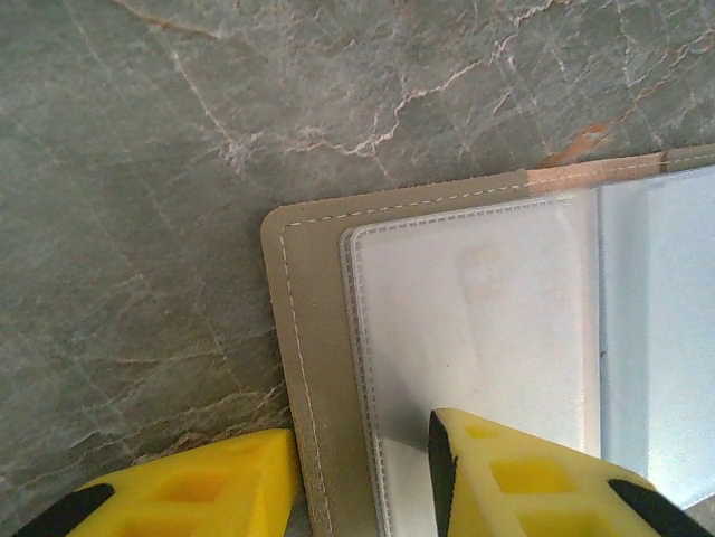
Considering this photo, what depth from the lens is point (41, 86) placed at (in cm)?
7.1

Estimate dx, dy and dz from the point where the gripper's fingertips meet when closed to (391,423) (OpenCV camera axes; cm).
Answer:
(0.7, -0.1, 0.2)

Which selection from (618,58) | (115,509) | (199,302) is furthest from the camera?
(618,58)

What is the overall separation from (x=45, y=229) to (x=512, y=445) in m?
0.09

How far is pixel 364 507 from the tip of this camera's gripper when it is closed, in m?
0.02

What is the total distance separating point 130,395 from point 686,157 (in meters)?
0.14

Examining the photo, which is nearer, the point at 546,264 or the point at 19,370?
the point at 19,370

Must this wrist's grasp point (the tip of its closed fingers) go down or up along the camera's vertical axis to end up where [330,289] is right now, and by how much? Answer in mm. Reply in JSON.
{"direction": "up", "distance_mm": 31}

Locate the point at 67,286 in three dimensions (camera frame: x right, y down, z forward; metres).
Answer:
(-0.050, 0.003, 0.076)

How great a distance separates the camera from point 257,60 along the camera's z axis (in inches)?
3.16

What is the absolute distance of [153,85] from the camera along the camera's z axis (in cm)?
7.6

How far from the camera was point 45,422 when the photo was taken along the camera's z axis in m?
0.08

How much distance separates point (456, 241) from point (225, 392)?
2.24 inches

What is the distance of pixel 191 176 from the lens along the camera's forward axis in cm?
8.0

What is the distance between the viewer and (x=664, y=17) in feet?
0.35

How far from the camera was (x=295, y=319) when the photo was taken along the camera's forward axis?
88mm

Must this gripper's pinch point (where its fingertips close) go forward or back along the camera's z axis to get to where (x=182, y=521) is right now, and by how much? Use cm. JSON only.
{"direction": "back", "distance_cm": 3.5}

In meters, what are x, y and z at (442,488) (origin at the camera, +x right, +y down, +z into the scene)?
(0.017, 0.040, 0.080)

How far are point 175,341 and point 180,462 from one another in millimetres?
22

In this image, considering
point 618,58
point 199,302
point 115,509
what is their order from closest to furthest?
point 115,509
point 199,302
point 618,58

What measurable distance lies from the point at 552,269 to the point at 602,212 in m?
0.02

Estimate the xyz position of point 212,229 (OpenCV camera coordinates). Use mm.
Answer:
(-26, -7, 82)

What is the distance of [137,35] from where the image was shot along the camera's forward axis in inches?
2.90

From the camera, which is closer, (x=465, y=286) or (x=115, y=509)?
(x=115, y=509)

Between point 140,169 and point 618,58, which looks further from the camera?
point 618,58

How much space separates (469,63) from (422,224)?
0.04 m

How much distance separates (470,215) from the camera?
0.310 feet
